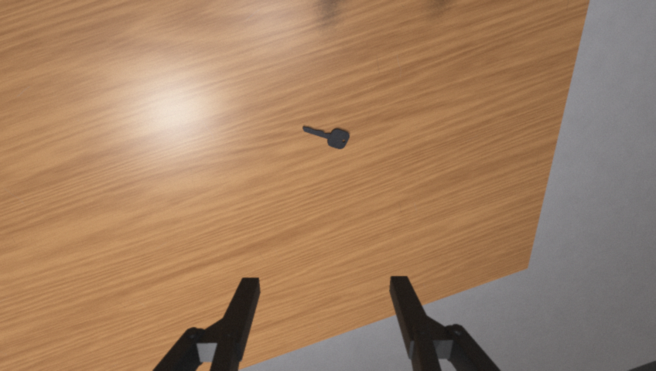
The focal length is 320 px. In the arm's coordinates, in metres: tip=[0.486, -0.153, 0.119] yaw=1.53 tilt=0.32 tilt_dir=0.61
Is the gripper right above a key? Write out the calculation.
Key: pixel (331, 137)
Going straight down, the gripper lands at: (284, 120)
Offset right in the image ≈ 0.051 m
Offset up in the image ≈ -0.023 m
Image right, in the arm's axes = (cos(yaw), sin(yaw)) = (cos(1.53), sin(1.53)) = (0.041, 0.999)
Image up, in the arm's axes = (-sin(yaw), cos(yaw)) = (-0.999, 0.041)
Move = offset right × image right + offset up × image up = 0.051 × (0.041, 0.999) + (-0.023) × (-0.999, 0.041) = (0.025, 0.050) m
New position = tip + move = (0.486, -0.153) + (0.025, 0.050) = (0.511, -0.103) m
Distance to move = √(0.025² + 0.050²) = 0.056 m
Lined up (within 0.02 m)? 0.056 ≥ 0.02, so no
